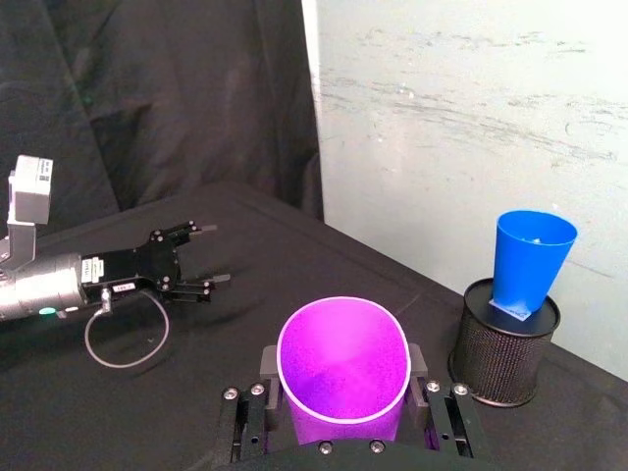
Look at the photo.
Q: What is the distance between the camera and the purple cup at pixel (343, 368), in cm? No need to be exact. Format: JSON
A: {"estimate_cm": 17}
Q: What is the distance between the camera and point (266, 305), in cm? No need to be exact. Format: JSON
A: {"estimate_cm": 53}
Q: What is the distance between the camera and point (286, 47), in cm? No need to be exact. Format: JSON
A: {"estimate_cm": 90}
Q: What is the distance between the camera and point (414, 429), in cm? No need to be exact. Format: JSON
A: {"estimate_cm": 36}
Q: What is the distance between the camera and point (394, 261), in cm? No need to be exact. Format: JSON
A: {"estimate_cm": 60}
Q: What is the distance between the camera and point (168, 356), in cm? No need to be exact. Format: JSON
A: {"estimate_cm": 46}
